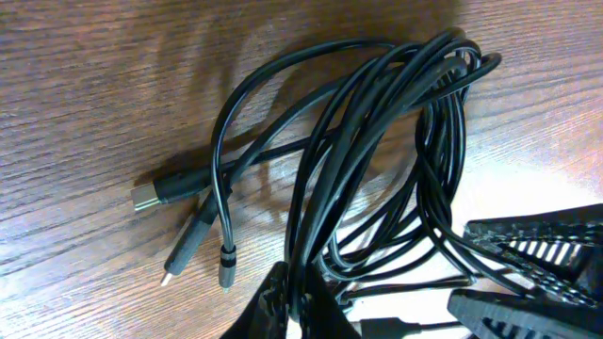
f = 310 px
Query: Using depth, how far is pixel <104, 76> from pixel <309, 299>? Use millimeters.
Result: 79 millimeters
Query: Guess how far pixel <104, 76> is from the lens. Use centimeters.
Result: 8 centimeters
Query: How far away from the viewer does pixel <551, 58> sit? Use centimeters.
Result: 19 centimeters
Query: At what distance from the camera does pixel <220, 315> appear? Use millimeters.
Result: 145 millimeters
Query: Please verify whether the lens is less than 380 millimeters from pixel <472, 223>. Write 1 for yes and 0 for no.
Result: 1
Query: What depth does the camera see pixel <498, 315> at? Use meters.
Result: 0.14 meters
